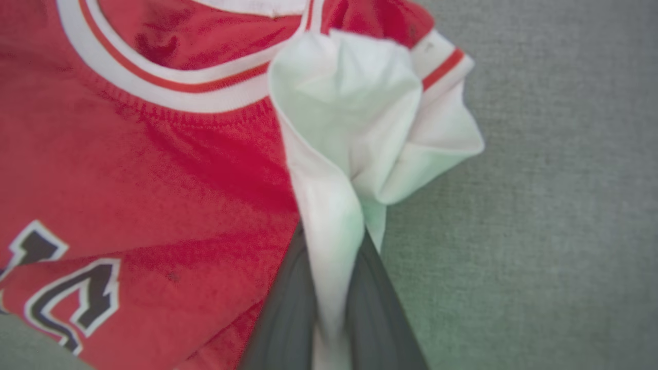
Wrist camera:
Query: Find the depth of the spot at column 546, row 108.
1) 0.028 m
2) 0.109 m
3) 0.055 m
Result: 2)
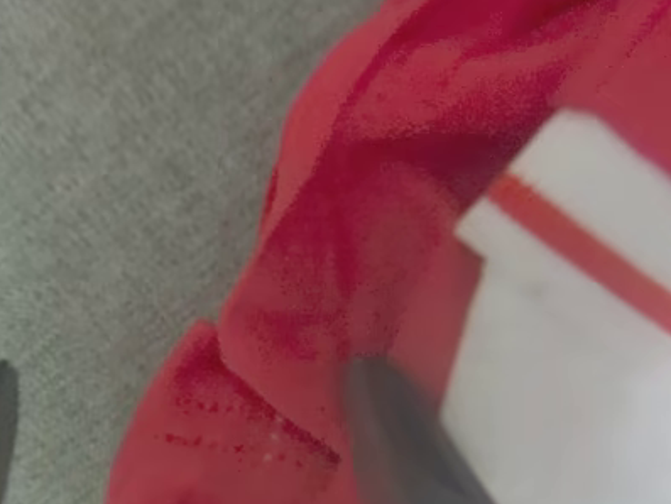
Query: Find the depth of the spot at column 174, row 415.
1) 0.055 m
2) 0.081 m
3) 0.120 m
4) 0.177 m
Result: 3)
